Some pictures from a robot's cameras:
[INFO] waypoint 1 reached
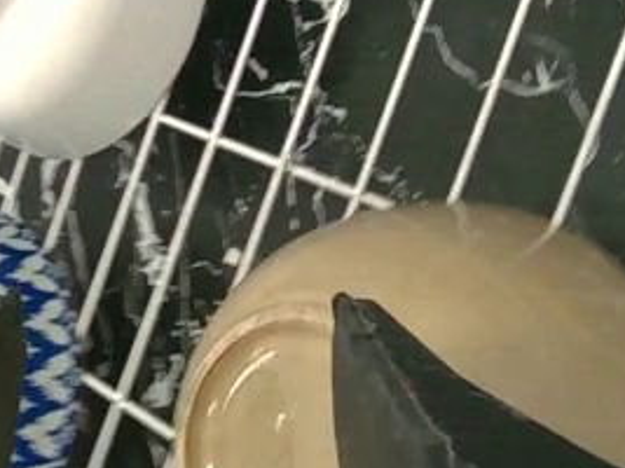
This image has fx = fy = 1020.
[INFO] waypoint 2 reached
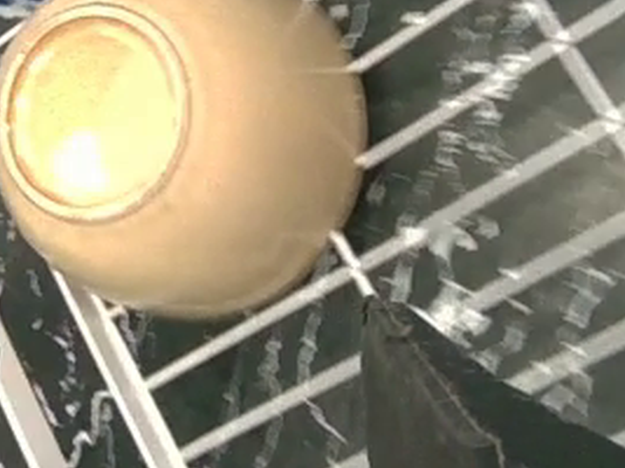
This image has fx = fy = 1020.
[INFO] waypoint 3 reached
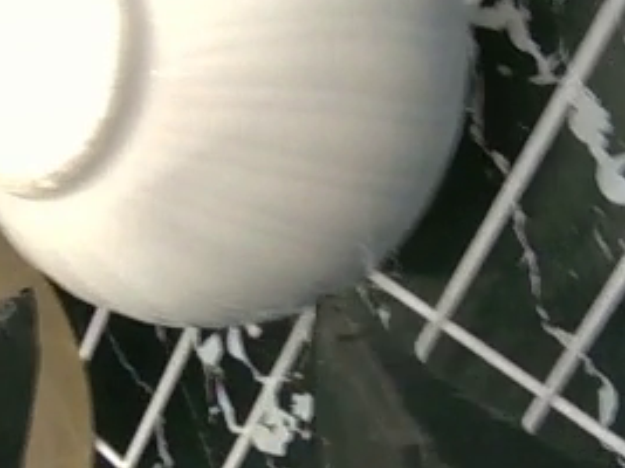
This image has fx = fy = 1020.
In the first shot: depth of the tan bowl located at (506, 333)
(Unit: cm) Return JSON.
{"estimate_cm": 18.2}
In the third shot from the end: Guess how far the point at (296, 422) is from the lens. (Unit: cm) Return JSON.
{"estimate_cm": 19.0}
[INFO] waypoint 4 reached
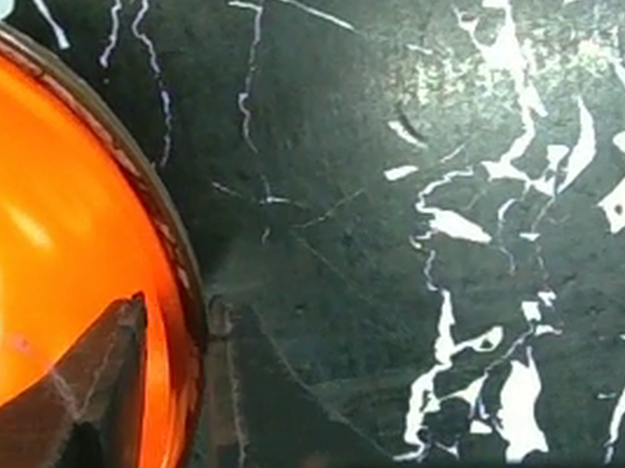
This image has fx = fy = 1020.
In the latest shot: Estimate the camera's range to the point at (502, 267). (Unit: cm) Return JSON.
{"estimate_cm": 21.3}
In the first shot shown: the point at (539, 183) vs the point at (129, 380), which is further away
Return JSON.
{"estimate": "point at (129, 380)"}
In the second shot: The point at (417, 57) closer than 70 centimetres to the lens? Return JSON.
{"estimate": true}
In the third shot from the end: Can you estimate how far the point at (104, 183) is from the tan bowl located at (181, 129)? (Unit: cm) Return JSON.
{"estimate_cm": 2.6}
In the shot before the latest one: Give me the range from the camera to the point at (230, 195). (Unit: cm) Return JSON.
{"estimate_cm": 18.0}
